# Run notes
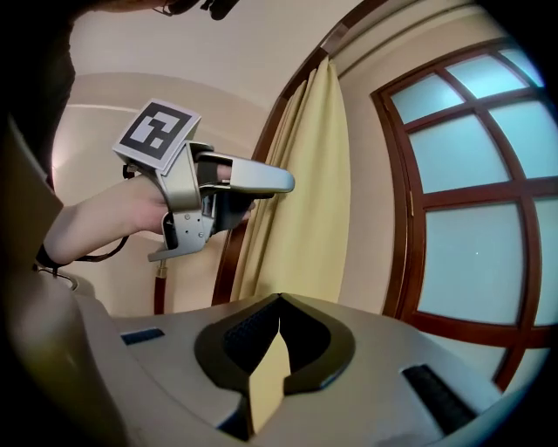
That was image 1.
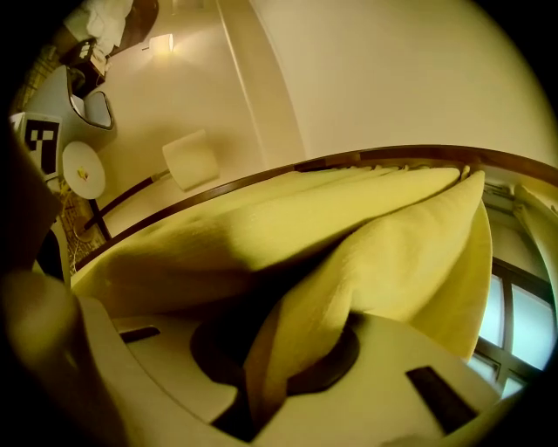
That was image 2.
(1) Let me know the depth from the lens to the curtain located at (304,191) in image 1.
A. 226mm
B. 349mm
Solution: A. 226mm
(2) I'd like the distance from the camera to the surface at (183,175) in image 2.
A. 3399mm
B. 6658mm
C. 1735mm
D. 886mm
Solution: D. 886mm
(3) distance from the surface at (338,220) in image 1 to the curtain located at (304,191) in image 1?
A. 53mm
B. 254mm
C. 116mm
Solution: C. 116mm
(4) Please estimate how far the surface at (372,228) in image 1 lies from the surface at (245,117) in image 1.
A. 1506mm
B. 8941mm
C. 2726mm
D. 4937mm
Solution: A. 1506mm
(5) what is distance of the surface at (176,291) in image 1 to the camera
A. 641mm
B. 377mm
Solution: A. 641mm
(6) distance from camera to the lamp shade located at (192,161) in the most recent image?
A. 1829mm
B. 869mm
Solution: B. 869mm
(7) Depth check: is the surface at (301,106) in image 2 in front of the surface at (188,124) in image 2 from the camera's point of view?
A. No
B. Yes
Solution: A. No
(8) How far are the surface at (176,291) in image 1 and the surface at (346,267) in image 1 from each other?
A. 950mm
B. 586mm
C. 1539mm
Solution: A. 950mm
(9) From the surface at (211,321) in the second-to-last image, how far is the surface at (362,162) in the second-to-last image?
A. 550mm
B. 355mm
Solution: A. 550mm
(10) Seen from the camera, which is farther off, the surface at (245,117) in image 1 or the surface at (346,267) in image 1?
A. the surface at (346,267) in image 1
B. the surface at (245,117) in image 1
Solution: B. the surface at (245,117) in image 1
